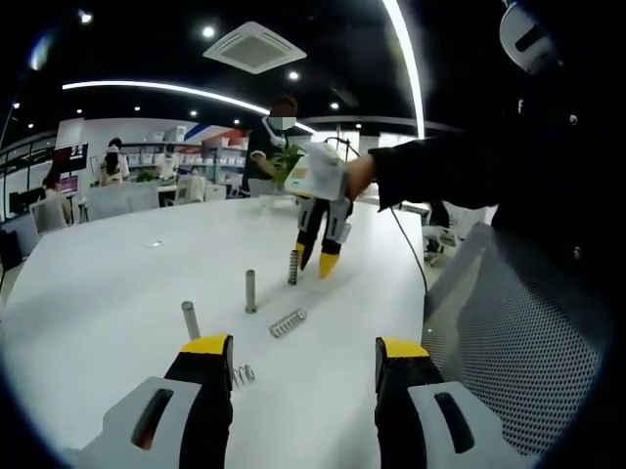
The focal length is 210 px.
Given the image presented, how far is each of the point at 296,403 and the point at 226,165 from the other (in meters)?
4.619

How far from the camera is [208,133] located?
374.5 centimetres

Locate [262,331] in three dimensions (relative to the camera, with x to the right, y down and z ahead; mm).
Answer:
(-56, 105, 222)

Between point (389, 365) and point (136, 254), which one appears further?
point (136, 254)

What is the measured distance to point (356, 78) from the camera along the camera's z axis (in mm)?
2615

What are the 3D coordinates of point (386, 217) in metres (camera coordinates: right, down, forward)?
(0.464, -0.149, 1.201)

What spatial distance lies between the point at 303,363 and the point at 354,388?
57mm

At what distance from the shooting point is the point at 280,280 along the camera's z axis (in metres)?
0.345

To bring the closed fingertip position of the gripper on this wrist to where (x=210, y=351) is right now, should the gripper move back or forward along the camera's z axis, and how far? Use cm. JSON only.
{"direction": "back", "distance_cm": 3.3}

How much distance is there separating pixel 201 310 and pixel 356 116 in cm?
494.2

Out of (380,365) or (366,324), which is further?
(366,324)

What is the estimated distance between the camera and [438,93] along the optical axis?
229.2 centimetres

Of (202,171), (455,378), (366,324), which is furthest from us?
(202,171)

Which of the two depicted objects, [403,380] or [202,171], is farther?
[202,171]

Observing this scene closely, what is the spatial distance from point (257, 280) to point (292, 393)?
0.709 ft

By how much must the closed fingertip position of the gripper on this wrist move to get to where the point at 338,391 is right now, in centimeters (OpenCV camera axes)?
(2.2, 7.7, 3.6)

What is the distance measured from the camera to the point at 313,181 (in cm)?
24.9

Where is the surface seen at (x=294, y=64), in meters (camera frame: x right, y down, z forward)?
(-0.250, -2.811, 2.397)

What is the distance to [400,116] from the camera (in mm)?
3563

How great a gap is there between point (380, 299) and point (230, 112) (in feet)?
16.536

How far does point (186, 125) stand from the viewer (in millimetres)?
3338

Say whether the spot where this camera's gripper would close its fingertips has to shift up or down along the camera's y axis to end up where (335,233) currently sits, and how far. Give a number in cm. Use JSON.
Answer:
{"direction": "up", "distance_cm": 7.2}

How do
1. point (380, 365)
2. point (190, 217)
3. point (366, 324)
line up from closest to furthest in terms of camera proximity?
1. point (380, 365)
2. point (366, 324)
3. point (190, 217)

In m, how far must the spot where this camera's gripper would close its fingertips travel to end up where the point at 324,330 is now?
0.131

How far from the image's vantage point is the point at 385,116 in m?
3.736

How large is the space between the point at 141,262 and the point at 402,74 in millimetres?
3665

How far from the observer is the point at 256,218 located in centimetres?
82.1
